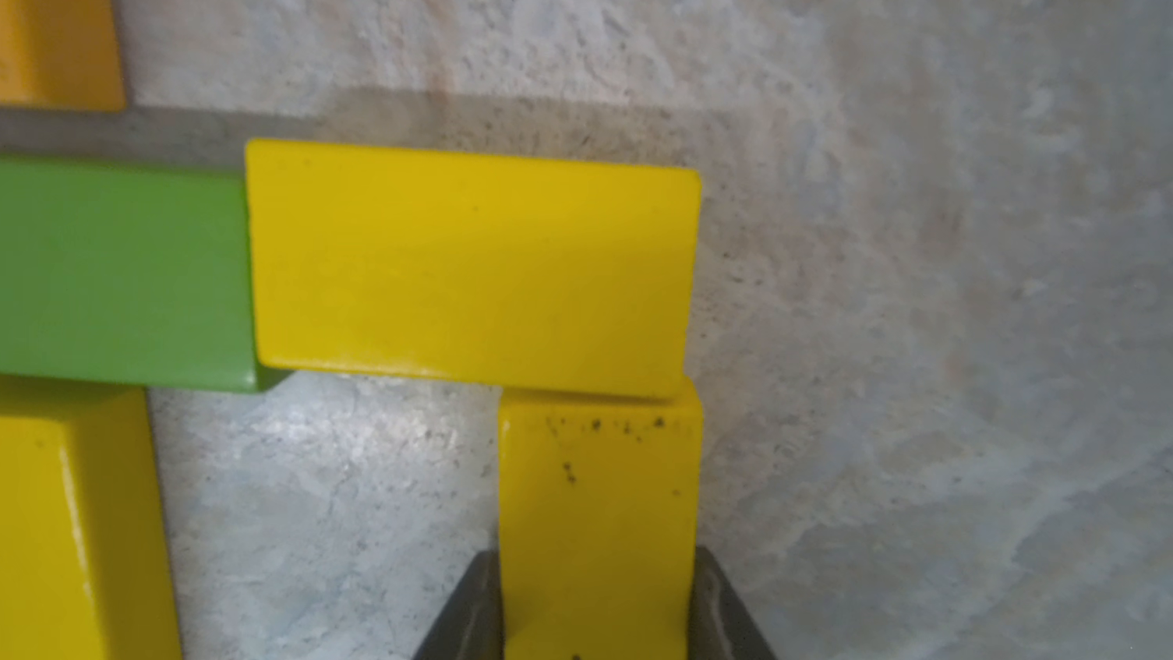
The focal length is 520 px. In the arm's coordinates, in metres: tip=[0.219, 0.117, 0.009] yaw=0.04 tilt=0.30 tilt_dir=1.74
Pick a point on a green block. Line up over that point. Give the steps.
Green block: at (53, 271)
Spot straight below the gripper: (592, 571)
Error right in the image: about -0.076 m
Error up in the image: about 0.053 m
Image right, in the arm's axes = (cos(yaw), sin(yaw)) = (cos(0.04), sin(0.04)) = (0.999, 0.040)
Image up, in the arm's axes = (-sin(yaw), cos(yaw)) = (-0.040, 0.999)
Move = error right * image right + error up * image up = -0.076 * (0.999, 0.040) + 0.053 * (-0.040, 0.999) = (-0.078, 0.050) m
New position = tip + move = (0.219, 0.117) + (-0.078, 0.050) = (0.141, 0.167) m
Distance to move = sqrt((-0.078)^2 + 0.050^2) = 0.093 m
Lined up before the move (within 0.02 m)? 0.093 >= 0.02, so no
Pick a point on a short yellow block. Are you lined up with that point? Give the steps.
Short yellow block: at (469, 271)
Spot straight below the gripper: (592, 571)
Error right in the image: about -0.017 m
Error up in the image: about 0.054 m
Image right, in the arm's axes = (cos(yaw), sin(yaw)) = (cos(0.04), sin(0.04)) = (0.999, 0.040)
Image up, in the arm's axes = (-sin(yaw), cos(yaw)) = (-0.040, 0.999)
Move = error right * image right + error up * image up = -0.017 * (0.999, 0.040) + 0.054 * (-0.040, 0.999) = (-0.019, 0.053) m
New position = tip + move = (0.219, 0.117) + (-0.019, 0.053) = (0.200, 0.170) m
Distance to move = sqrt((-0.019)^2 + 0.053^2) = 0.056 m
Lined up (within 0.02 m)? 0.056 >= 0.02, so no
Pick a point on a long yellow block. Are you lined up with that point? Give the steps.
Long yellow block: at (602, 489)
Spot straight below the gripper: (592, 571)
Error right in the image: about 0.002 m
Error up in the image: about 0.023 m
Image right, in the arm's axes = (cos(yaw), sin(yaw)) = (cos(0.04), sin(0.04)) = (0.999, 0.040)
Image up, in the arm's axes = (-sin(yaw), cos(yaw)) = (-0.040, 0.999)
Move = error right * image right + error up * image up = 0.002 * (0.999, 0.040) + 0.023 * (-0.040, 0.999) = (0.001, 0.023) m
New position = tip + move = (0.219, 0.117) + (0.001, 0.023) = (0.220, 0.140) m
Distance to move = sqrt(0.001^2 + 0.023^2) = 0.023 m
Lined up (within 0.02 m)? 0.023 >= 0.02, so no
